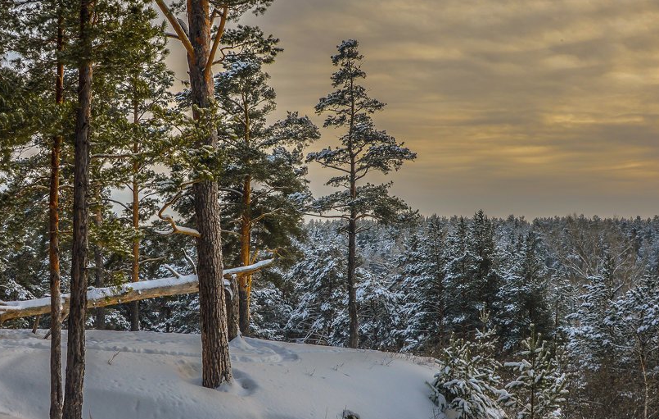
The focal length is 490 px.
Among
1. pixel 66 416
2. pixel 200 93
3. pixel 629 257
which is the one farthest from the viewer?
pixel 629 257

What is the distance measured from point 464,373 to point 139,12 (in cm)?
1018

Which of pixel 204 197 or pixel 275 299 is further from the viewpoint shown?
pixel 275 299

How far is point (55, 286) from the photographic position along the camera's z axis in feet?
25.5

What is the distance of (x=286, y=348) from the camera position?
585 inches

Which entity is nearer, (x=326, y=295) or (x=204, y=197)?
(x=204, y=197)

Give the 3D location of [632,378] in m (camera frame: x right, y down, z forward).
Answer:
(12.75, 7.10, 21.31)

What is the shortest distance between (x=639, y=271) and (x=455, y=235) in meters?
14.5

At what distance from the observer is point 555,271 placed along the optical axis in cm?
6078

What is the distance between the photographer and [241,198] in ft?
62.3

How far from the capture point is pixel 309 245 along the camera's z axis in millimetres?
48833

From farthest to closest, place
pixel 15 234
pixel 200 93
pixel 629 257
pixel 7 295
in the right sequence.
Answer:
pixel 629 257
pixel 7 295
pixel 200 93
pixel 15 234

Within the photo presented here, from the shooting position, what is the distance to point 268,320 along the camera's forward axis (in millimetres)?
40524

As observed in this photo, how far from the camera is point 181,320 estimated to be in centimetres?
3440

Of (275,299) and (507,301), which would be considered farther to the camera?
(275,299)

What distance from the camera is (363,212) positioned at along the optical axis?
20672 mm

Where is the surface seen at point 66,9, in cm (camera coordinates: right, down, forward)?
(-351, -267, 625)

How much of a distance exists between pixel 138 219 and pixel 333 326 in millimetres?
22716

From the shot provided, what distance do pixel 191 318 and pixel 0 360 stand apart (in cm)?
2445

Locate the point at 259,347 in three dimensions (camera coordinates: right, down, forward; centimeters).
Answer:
(-211, 411, 1463)

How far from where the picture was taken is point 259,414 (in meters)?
9.79

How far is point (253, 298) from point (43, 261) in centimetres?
1333

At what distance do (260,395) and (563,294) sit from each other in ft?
119
